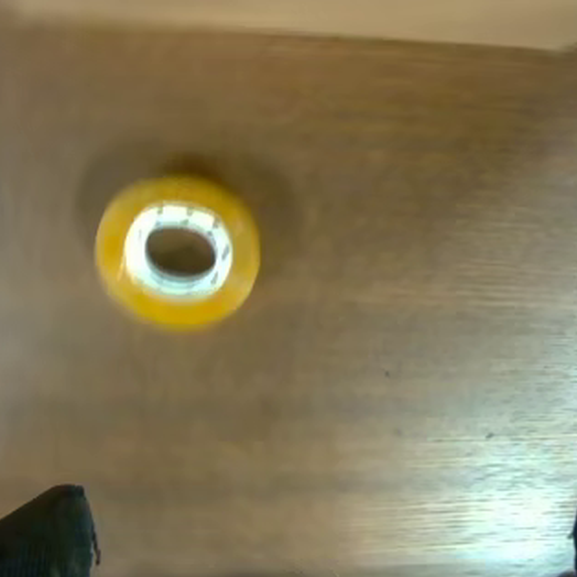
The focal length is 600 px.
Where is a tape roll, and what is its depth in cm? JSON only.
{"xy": [182, 301], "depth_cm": 21.6}
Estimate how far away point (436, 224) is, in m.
0.24
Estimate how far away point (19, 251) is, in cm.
22.1
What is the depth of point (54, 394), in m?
0.24
